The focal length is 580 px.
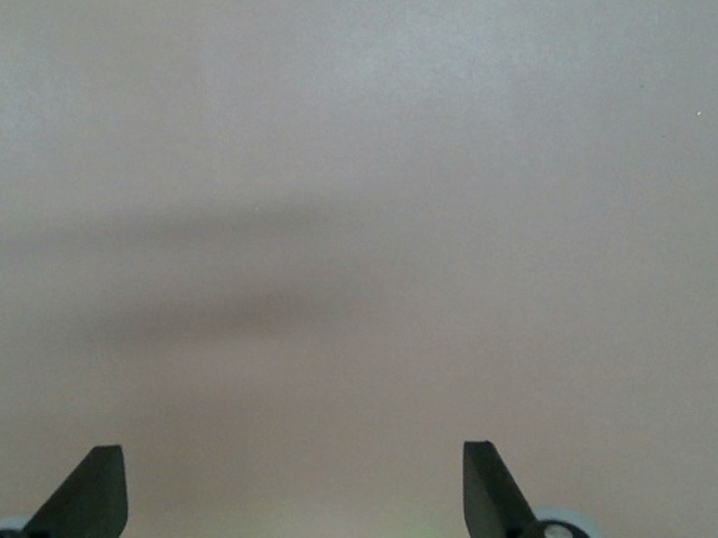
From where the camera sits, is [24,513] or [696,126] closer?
[696,126]

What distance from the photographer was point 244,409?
2.190 ft

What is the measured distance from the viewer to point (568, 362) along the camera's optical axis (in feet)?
2.158

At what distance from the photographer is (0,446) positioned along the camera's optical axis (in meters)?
0.675

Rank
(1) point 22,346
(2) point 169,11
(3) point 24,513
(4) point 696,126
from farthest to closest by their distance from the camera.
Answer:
(3) point 24,513, (1) point 22,346, (4) point 696,126, (2) point 169,11

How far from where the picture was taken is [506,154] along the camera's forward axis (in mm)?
599

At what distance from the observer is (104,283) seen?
0.627 meters

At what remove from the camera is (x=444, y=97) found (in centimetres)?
58.3

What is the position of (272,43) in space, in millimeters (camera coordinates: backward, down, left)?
(-567, -228, 88)

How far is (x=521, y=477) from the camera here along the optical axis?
69.4 cm

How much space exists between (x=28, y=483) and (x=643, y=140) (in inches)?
31.65

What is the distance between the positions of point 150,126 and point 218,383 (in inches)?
11.62

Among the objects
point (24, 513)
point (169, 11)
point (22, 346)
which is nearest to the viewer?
point (169, 11)

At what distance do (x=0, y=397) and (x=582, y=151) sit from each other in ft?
2.332

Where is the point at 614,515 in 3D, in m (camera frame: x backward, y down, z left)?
(-0.707, 0.293, -0.304)

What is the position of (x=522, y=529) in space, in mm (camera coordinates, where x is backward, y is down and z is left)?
(-117, 52, -32)

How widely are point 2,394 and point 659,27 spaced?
2.694 feet

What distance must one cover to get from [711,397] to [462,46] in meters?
0.483

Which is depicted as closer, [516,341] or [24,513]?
[516,341]

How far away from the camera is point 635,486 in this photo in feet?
2.291

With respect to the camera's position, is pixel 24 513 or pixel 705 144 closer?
pixel 705 144

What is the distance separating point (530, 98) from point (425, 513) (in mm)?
492

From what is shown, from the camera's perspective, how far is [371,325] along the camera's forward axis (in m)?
0.643
